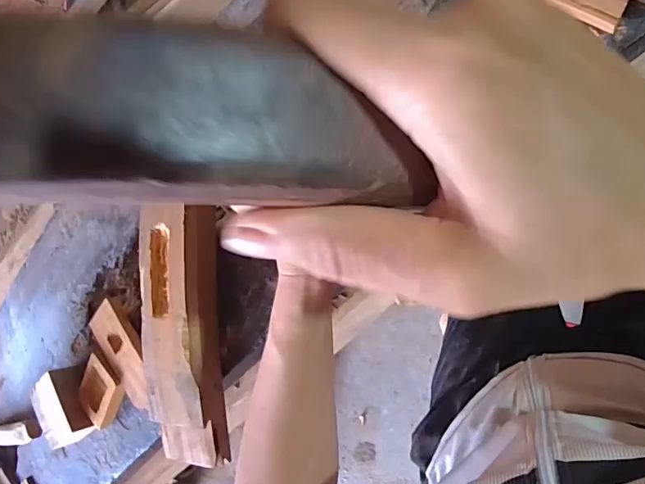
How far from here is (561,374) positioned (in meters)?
0.359

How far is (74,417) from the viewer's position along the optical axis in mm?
648

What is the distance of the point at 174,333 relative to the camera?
0.555 m

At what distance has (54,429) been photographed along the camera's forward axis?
645 mm

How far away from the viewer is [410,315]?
1.158 metres

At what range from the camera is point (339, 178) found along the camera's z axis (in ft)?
0.378

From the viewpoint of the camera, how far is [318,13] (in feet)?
0.342
